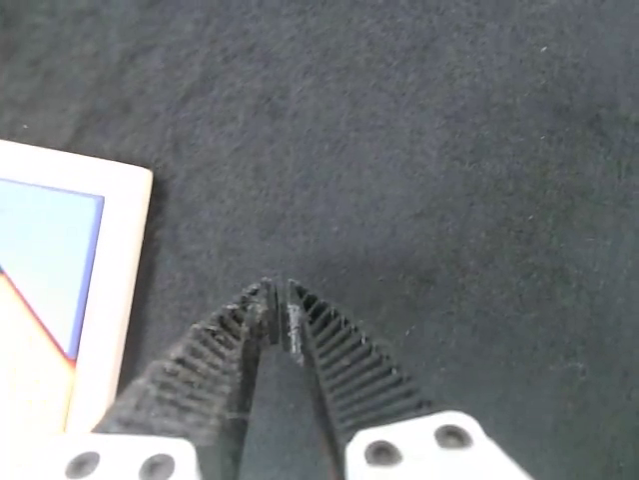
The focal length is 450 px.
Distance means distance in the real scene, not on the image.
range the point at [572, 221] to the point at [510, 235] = 0.9 inches.
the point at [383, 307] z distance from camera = 6.1 inches.
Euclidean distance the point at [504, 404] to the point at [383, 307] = 2.2 inches.
